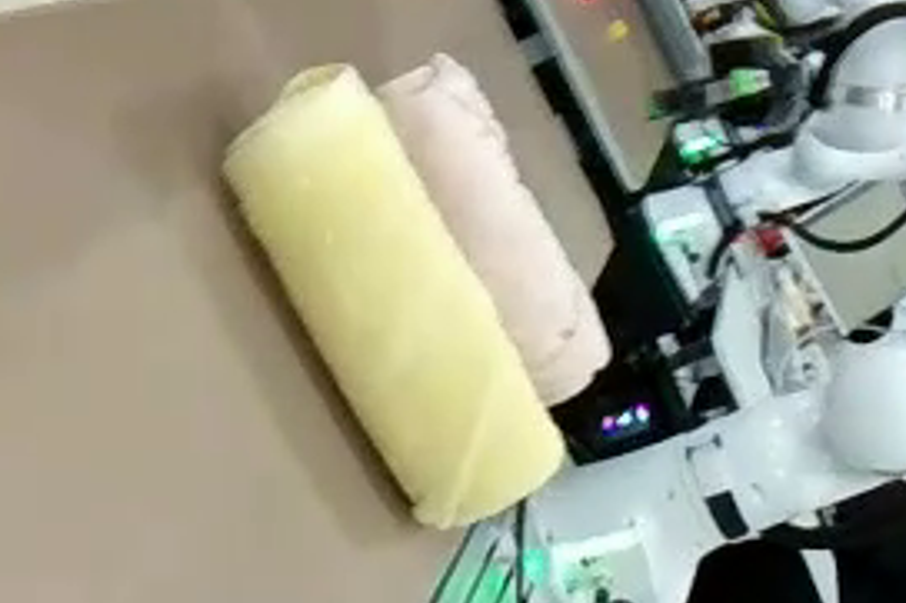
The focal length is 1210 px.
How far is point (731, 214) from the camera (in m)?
2.180
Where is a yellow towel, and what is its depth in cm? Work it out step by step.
Pixel: (388, 281)
Edges: (278, 97), (504, 509)
Size in the image = sqrt((504 - 278)^2 + (509 - 97)^2) = 470 px
Physical size: about 21.2 cm
Distance from the camera = focal length * physical size / size in the image = 1210 * 21.2 / 470 = 54.6 cm
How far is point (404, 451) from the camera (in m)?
0.549
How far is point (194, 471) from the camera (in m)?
0.440
